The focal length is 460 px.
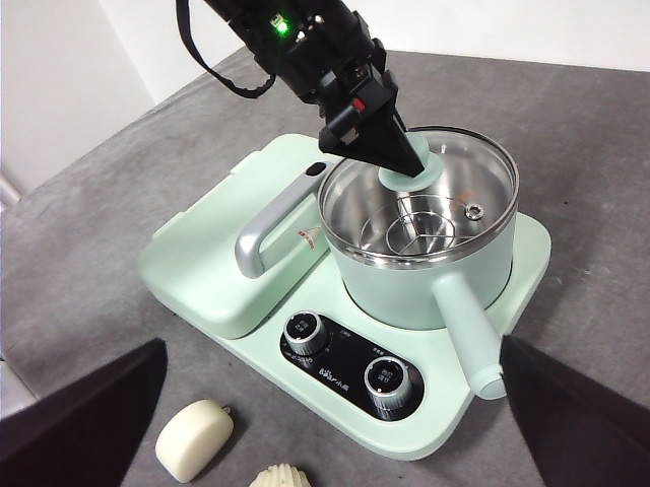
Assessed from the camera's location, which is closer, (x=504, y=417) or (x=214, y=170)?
(x=504, y=417)

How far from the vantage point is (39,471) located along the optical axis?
0.08m

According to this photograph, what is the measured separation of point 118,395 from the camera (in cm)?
9.9

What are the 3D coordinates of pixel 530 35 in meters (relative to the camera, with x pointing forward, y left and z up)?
(0.701, -0.301, 0.316)

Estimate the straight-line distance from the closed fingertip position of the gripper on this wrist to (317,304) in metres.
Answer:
0.30

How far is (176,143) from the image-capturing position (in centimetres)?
81.5

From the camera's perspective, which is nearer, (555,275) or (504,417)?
(504,417)

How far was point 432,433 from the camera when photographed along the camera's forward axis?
1.044ft

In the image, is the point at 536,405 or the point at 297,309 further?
the point at 297,309

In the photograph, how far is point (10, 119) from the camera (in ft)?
4.33

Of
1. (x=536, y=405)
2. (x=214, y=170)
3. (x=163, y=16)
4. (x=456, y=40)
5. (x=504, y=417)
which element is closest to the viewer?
(x=536, y=405)

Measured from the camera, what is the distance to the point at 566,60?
692 mm

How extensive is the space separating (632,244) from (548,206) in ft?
0.29

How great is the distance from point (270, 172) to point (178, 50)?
1.01m

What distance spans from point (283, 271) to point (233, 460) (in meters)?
0.17

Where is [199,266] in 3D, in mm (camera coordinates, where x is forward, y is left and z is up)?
(442, 129, -23)

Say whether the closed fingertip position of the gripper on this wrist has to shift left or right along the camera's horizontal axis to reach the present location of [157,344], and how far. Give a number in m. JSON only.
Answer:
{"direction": "left", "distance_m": 0.047}

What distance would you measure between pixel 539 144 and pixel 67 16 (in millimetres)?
1395

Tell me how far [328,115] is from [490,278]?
0.17 meters

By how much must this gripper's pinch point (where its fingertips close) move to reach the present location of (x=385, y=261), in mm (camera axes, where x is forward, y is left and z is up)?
(200, -36, 16)

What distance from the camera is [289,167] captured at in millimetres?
519

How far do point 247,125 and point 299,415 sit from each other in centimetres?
54.3

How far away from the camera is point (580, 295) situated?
0.42m

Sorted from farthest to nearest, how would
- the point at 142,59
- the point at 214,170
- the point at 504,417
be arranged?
1. the point at 142,59
2. the point at 214,170
3. the point at 504,417

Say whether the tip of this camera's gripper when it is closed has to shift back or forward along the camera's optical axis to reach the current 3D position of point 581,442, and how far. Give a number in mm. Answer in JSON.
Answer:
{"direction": "back", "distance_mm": 35}

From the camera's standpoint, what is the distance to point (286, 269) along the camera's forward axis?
1.395ft

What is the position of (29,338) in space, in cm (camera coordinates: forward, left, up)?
(55.9, 36.8, -11.7)
